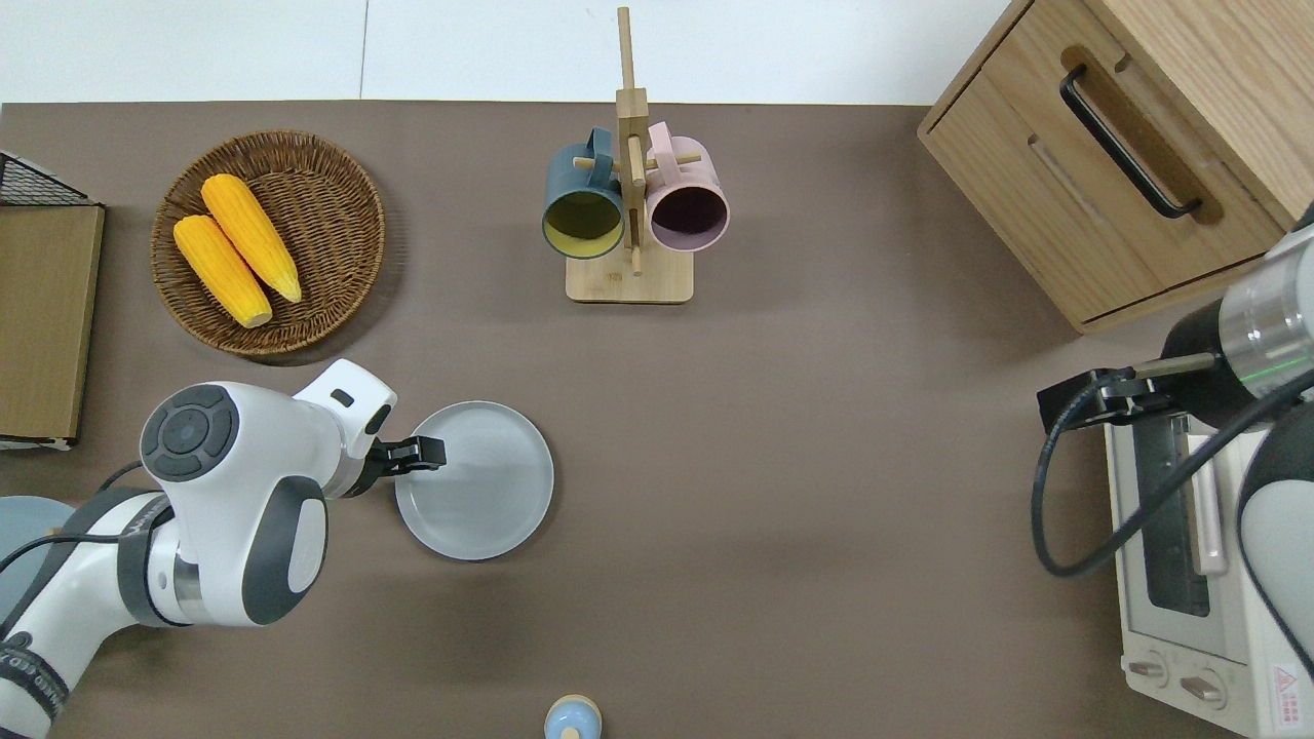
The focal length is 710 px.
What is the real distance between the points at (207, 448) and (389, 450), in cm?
24.6
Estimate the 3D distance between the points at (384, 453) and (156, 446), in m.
0.239
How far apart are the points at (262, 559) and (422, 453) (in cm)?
23.0
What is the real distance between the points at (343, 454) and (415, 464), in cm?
15.3
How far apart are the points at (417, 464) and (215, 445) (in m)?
0.291
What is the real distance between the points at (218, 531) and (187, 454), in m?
0.057
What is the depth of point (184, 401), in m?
0.491
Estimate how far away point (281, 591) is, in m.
0.512
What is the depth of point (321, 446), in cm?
58.3
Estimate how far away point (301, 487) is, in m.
0.536
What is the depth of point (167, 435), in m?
0.482
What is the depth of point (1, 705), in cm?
42.4
